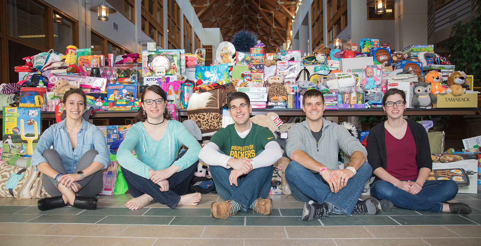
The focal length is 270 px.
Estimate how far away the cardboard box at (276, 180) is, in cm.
243.8
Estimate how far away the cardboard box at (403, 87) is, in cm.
294.3
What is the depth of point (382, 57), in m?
3.398
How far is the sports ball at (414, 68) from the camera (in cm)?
322.7
